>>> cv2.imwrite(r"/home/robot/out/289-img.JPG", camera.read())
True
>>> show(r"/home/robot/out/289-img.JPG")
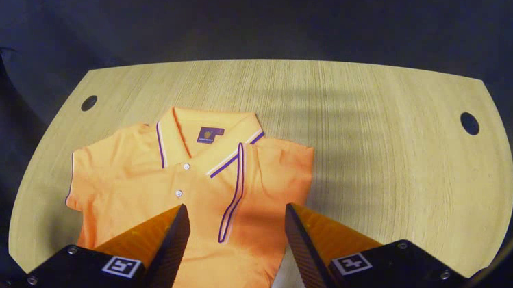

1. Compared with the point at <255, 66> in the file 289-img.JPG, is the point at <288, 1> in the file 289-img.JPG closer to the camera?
Yep.
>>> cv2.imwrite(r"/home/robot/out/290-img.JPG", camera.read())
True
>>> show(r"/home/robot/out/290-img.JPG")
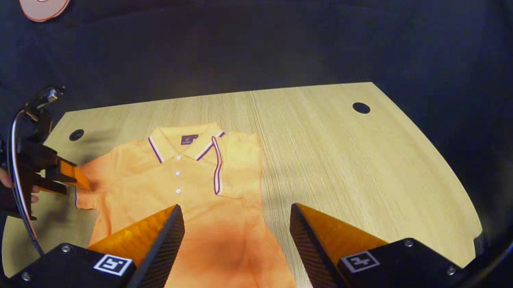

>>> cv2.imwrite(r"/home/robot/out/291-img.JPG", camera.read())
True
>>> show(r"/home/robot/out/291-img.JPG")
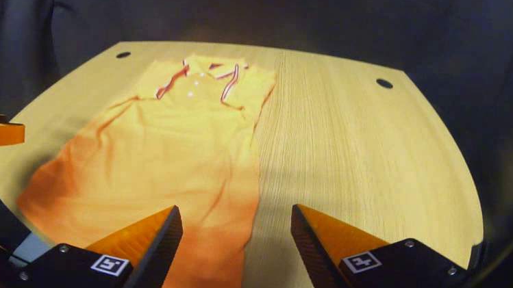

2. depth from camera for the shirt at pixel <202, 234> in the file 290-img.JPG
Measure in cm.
Looking through the camera, the shirt at pixel <202, 234> in the file 290-img.JPG is about 31.7 cm away.
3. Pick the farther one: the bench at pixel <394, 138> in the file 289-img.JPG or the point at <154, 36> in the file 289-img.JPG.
As for the bench at pixel <394, 138> in the file 289-img.JPG and the point at <154, 36> in the file 289-img.JPG, the farther away is the point at <154, 36> in the file 289-img.JPG.
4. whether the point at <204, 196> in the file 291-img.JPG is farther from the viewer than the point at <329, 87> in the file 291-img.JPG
Nope.
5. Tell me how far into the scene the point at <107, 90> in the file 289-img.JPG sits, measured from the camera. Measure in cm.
The camera sees the point at <107, 90> in the file 289-img.JPG at a depth of 42.2 cm.
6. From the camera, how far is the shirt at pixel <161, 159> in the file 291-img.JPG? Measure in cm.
The range from the camera to the shirt at pixel <161, 159> in the file 291-img.JPG is 28.9 cm.
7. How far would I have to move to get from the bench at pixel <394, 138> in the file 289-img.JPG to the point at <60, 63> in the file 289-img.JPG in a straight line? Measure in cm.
A string stretched from the bench at pixel <394, 138> in the file 289-img.JPG to the point at <60, 63> in the file 289-img.JPG would measure 83.4 cm.
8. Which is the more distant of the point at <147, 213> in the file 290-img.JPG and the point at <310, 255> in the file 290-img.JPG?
Between the point at <147, 213> in the file 290-img.JPG and the point at <310, 255> in the file 290-img.JPG, the greater distance from the camera belongs to the point at <147, 213> in the file 290-img.JPG.
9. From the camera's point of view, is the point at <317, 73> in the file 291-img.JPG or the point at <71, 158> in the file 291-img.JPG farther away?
Between the point at <317, 73> in the file 291-img.JPG and the point at <71, 158> in the file 291-img.JPG, the one that lies farther from the camera is the point at <317, 73> in the file 291-img.JPG.
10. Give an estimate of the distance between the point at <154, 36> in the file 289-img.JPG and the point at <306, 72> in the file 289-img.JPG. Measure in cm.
In the real scene, the point at <154, 36> in the file 289-img.JPG and the point at <306, 72> in the file 289-img.JPG are separated by 31.4 cm, point to point.
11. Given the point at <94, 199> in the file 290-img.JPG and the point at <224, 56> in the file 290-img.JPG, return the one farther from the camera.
Of the point at <94, 199> in the file 290-img.JPG and the point at <224, 56> in the file 290-img.JPG, the more remote from the camera is the point at <224, 56> in the file 290-img.JPG.
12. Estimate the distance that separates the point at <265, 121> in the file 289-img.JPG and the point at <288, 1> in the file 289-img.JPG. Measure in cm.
A straight line from the point at <265, 121> in the file 289-img.JPG to the point at <288, 1> in the file 289-img.JPG would be 21.0 cm long.
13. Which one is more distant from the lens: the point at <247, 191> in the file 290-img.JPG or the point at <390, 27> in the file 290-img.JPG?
Measured from the camera, the farther of the point at <247, 191> in the file 290-img.JPG and the point at <390, 27> in the file 290-img.JPG is the point at <390, 27> in the file 290-img.JPG.
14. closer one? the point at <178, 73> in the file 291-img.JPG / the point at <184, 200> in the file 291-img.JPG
In the comparison between the point at <178, 73> in the file 291-img.JPG and the point at <184, 200> in the file 291-img.JPG, the closer to the camera is the point at <184, 200> in the file 291-img.JPG.
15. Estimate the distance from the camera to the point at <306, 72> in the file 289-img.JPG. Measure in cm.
The distance between the lens and the point at <306, 72> in the file 289-img.JPG is 36.9 cm.
